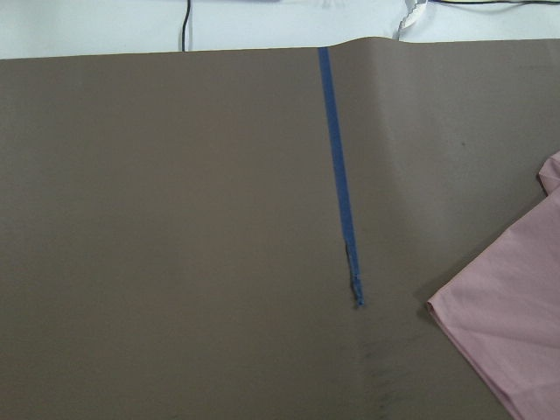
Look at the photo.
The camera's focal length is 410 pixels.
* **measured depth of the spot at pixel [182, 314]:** 0.320 m.
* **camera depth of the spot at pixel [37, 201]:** 0.342 m.
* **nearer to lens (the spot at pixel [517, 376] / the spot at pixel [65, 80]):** The spot at pixel [517, 376].
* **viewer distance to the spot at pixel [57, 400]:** 0.296 m.
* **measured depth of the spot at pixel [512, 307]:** 0.337 m.
